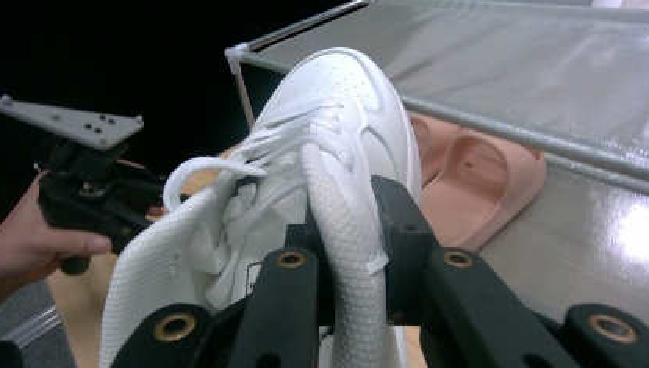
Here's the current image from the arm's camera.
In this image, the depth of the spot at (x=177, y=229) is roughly 0.09 m.
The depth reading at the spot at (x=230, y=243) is 0.13 m.
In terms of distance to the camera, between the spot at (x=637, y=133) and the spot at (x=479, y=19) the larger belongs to the spot at (x=479, y=19).
